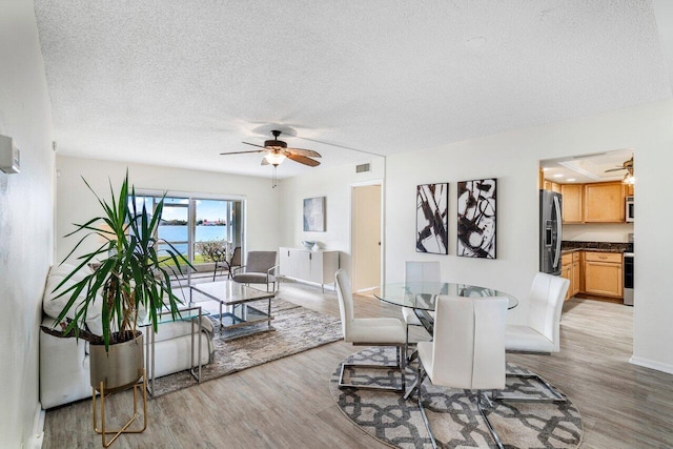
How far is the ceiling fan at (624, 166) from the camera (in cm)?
390.3
